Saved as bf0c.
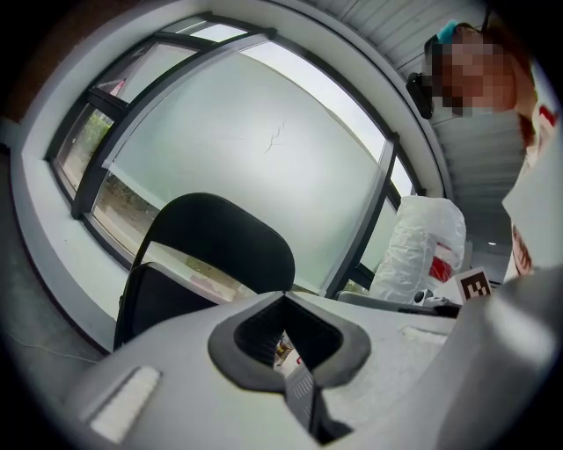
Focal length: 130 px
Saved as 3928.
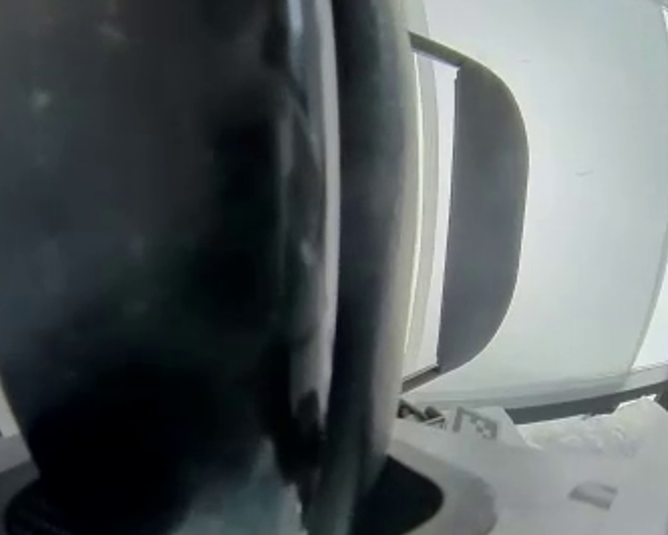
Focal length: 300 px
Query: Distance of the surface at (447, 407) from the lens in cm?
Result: 109.6
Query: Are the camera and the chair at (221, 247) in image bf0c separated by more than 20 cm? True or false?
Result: true
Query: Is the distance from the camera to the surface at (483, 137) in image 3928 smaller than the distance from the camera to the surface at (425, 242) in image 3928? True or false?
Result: true
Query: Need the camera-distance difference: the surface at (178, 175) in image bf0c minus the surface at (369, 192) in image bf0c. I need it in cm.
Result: -37.7
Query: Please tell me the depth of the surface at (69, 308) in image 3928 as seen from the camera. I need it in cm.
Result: 3.9
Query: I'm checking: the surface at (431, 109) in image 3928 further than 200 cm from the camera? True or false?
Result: false
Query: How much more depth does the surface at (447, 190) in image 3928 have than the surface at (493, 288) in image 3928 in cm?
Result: 37.4
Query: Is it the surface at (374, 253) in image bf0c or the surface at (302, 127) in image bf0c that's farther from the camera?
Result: surface at (374, 253) in image bf0c
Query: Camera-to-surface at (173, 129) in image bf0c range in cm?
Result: 50.6
